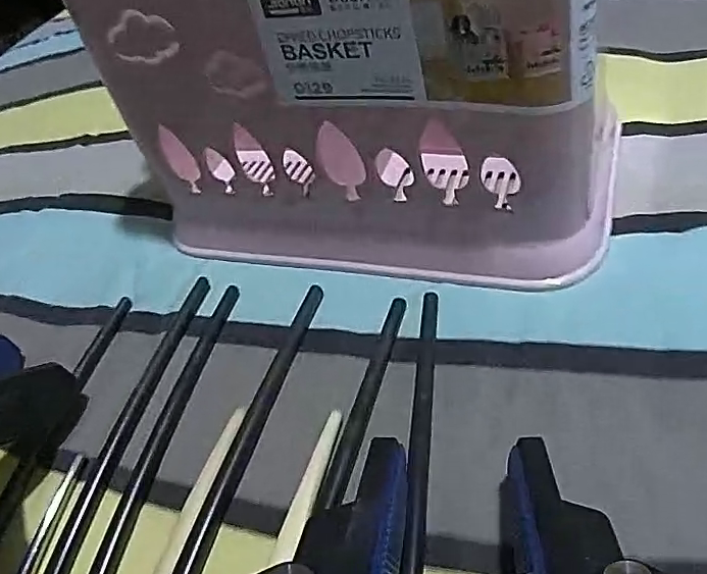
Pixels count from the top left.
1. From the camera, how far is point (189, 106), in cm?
16.4
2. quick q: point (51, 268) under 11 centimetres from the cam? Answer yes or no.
No.
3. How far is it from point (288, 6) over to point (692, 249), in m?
0.121
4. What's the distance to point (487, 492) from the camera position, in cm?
12.9
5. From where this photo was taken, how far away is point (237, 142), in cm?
16.8
